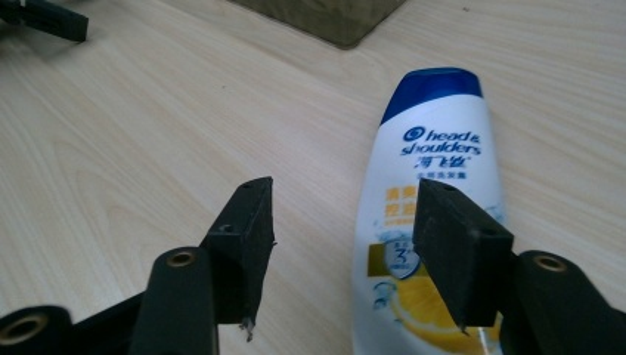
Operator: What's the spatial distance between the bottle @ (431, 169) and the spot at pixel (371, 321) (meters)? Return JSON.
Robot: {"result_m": 0.064}
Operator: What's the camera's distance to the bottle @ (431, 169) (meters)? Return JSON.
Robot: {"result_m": 0.132}
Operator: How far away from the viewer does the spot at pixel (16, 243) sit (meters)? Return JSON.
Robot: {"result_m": 0.183}
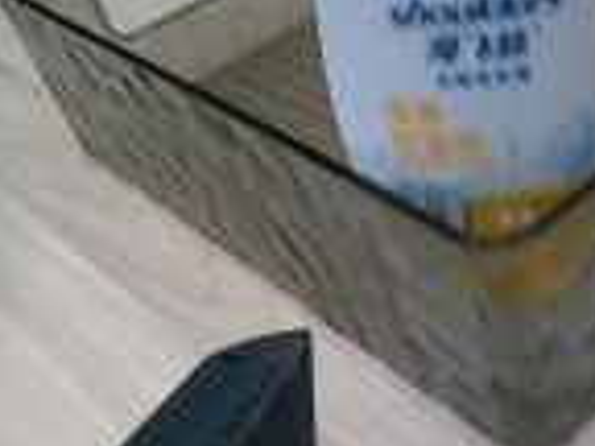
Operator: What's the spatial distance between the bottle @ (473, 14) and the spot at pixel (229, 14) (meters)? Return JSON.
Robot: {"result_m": 0.263}
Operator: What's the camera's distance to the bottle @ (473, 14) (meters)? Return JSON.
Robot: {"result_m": 0.168}
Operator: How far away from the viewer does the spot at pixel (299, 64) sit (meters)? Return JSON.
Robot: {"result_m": 0.412}
